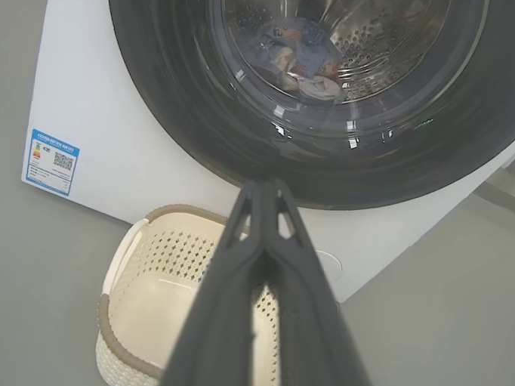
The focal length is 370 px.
With the gripper camera view in mind, would the blue label sticker be narrower than 0.033 meters?
no
Find the blue label sticker in the image. Is the white washing machine at column 317, row 19 to the right or left of it?
right
To reach the basket at column 156, row 272, which way would the white washing machine at column 317, row 19 need to slide across the image, right or left?
left
Relative to the photo, should the blue label sticker be pushed down or up so it arrives at the white washing machine at column 317, row 19?
up
In the image, should the basket at column 156, row 272 move up or down to reach the white washing machine at column 317, row 19?
up
